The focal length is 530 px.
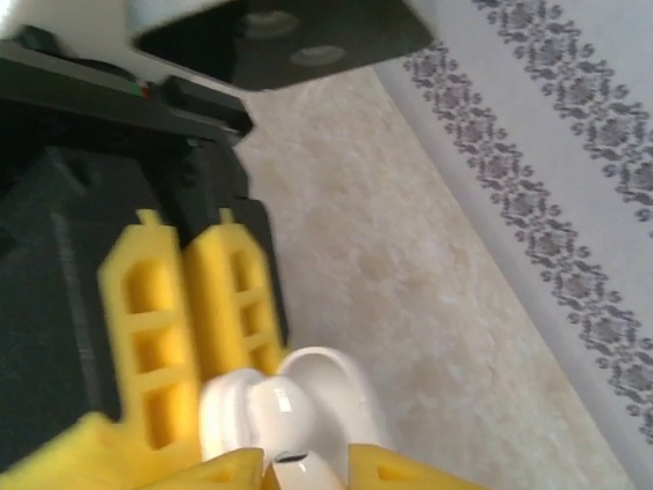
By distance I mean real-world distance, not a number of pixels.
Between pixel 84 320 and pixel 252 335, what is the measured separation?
44 mm

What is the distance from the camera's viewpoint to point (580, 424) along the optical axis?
61.5cm

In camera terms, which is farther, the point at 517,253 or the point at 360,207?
the point at 517,253

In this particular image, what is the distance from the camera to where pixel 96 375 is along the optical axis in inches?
3.06

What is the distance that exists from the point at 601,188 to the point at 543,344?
7.81 inches

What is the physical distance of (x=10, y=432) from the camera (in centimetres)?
8.4

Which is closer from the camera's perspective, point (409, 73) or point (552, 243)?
point (552, 243)

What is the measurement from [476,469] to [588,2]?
0.51 m

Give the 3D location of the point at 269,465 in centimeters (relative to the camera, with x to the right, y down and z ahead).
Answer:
(-1.0, 3.9, 9.1)

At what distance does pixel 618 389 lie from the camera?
2.035ft

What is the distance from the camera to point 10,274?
85 mm

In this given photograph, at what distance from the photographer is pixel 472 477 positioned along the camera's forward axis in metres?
0.51

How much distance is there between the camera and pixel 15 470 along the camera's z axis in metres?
0.08

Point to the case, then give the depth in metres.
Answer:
[243, 409], 0.095 metres

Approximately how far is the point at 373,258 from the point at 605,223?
0.869 ft

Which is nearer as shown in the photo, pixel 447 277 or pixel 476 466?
pixel 476 466

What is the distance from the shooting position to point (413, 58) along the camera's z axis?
30.98 inches

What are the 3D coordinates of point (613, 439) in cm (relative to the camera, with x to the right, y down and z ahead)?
(33.7, 22.9, 62.1)
